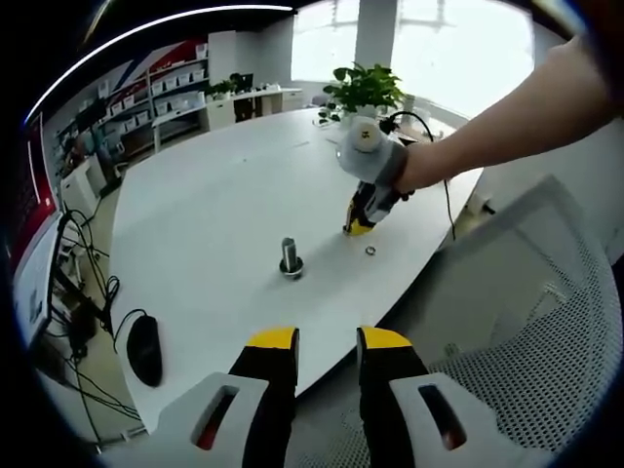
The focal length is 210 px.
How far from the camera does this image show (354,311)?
0.900 feet

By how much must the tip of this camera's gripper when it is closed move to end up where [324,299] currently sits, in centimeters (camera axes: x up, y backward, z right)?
(-3.9, -16.2, 0.1)

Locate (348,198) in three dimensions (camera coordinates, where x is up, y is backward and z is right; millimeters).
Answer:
(88, -465, 53)

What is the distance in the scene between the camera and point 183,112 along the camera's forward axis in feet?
6.395

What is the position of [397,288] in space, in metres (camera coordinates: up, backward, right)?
(-0.080, -0.303, 0.113)

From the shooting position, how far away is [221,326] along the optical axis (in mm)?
242

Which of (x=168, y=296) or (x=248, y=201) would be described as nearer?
(x=168, y=296)

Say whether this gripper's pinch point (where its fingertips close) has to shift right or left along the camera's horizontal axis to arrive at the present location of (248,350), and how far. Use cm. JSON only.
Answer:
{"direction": "left", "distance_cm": 3.3}

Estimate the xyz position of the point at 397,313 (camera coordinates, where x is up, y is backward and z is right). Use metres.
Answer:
(-0.116, -0.286, 0.109)

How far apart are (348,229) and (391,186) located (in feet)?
0.440

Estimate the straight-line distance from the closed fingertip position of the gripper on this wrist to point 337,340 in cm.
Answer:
14.7

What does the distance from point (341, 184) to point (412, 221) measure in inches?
7.80

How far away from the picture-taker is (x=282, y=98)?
274.9 centimetres

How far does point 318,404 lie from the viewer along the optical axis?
0.188 meters

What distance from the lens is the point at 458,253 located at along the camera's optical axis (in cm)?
32.0

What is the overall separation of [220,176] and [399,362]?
1.986ft

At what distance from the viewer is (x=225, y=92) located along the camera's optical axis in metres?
2.394

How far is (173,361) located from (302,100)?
3.782 metres

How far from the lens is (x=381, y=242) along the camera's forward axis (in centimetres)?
37.1

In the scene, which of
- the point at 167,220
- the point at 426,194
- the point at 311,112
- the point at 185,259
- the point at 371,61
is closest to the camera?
the point at 185,259

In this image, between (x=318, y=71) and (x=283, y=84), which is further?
(x=283, y=84)

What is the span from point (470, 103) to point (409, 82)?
2.818 feet

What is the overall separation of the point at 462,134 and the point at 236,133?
0.966 m

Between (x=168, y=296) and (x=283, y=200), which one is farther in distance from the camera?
(x=283, y=200)

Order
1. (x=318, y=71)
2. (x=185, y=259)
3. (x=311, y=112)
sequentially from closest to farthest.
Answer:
1. (x=185, y=259)
2. (x=311, y=112)
3. (x=318, y=71)

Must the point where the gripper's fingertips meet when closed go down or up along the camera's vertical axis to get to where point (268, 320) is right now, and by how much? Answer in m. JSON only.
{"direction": "down", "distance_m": 0.063}

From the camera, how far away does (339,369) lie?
8.84 inches
